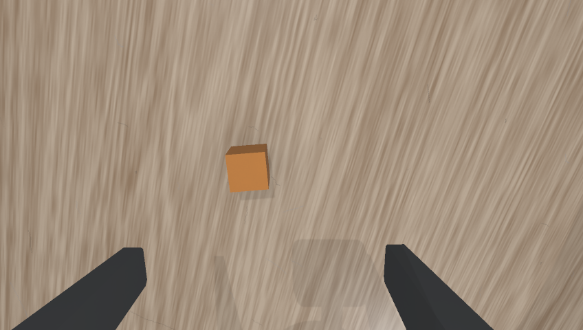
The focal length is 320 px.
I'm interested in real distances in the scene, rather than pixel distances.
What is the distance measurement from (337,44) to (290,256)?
5.79 inches

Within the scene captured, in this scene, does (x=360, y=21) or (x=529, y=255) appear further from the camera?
(x=529, y=255)

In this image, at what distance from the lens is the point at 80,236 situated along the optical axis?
22.2 cm

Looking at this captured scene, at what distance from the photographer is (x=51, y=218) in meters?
0.218

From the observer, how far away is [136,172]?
0.691 feet

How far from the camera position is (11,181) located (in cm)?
21.0

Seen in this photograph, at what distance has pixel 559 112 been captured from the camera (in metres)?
0.208

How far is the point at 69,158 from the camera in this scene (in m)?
0.207

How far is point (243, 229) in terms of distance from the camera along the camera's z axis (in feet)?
0.736

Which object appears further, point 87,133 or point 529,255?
point 529,255

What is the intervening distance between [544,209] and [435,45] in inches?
5.65

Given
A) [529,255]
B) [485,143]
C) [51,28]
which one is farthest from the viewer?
[529,255]

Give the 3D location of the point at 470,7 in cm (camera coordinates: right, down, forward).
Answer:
(10.6, -9.4, 18.9)

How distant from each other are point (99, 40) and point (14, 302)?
202mm

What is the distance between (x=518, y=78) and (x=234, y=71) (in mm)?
178

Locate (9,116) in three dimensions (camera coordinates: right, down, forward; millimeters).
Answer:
(-175, -30, 198)

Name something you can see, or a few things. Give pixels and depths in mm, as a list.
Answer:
- block (247, 168): 188 mm

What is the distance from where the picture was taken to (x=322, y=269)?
0.772ft
